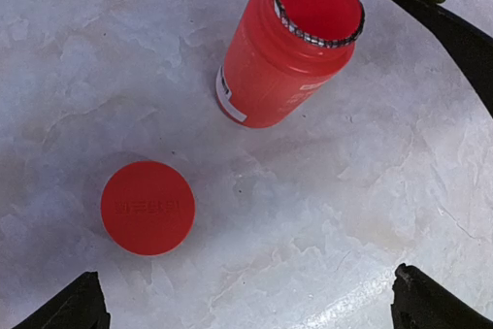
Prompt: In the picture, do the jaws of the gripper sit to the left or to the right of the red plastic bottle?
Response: left

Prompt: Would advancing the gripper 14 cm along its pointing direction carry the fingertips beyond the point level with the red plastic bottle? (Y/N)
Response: Y

